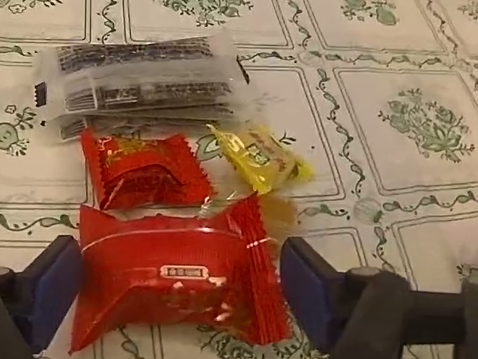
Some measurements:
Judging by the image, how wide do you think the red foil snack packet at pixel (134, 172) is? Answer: approx. 2.3 centimetres
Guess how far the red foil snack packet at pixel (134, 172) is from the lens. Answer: approx. 18.3 centimetres
